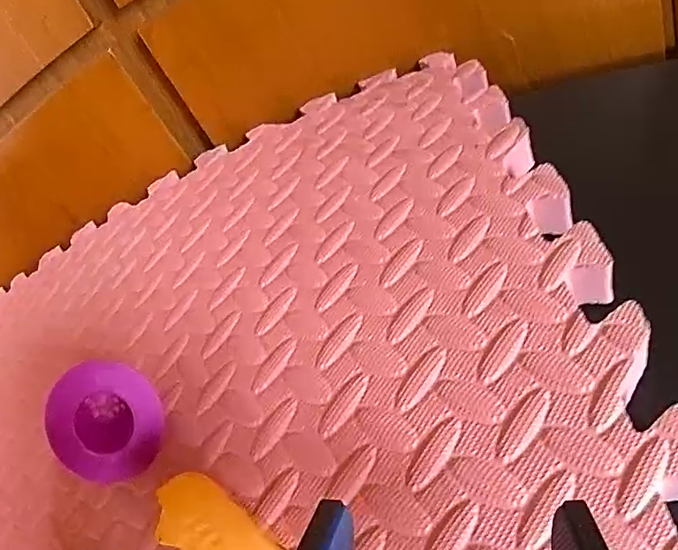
Input: I'd like to know the distance between the spot at pixel (x=529, y=421) and the spot at pixel (x=566, y=316). Give it in meters. Just the number.
Output: 0.045
Input: At which pixel can you see the purple funnel-shaped toy, and how far away, in meters?
Output: (x=103, y=421), 0.227 meters
Input: Where in the image do you see the mat, and how far from the camera (in meters)?
Output: (x=429, y=300), 0.221 meters
Input: what is distance of the spot at pixel (x=436, y=194) to the camera
Give it in meters. Just the number.
Output: 0.264
